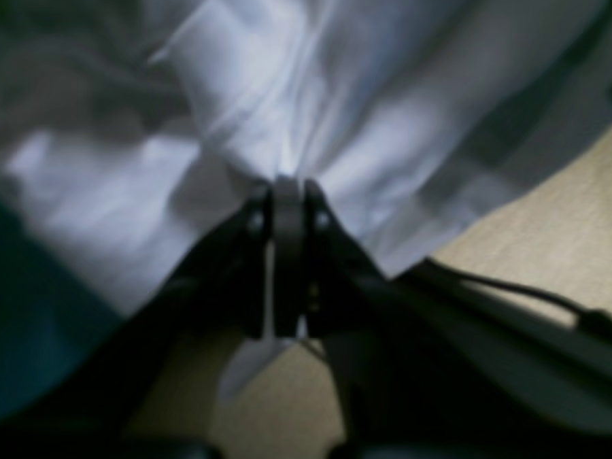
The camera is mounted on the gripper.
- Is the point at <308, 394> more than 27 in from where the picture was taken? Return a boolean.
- true
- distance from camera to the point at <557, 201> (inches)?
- about 40.2 in
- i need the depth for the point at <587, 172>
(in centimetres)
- about 102.1 cm
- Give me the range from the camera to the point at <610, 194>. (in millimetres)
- about 1036 mm
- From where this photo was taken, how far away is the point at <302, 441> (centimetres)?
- about 101.6 cm
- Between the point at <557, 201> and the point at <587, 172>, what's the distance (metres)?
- about 0.110 m
